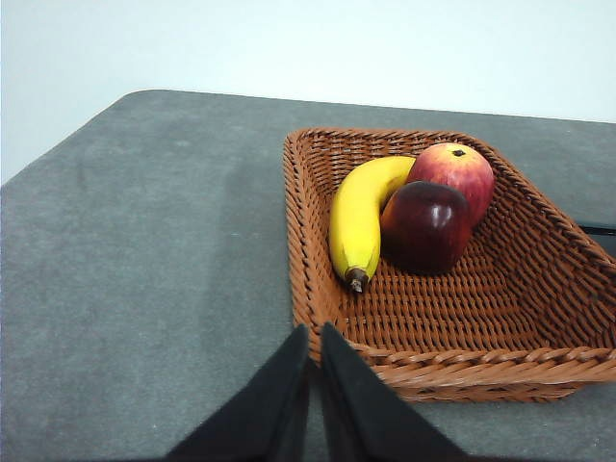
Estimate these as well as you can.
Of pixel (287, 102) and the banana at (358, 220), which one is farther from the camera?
pixel (287, 102)
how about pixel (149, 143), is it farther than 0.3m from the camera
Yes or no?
yes
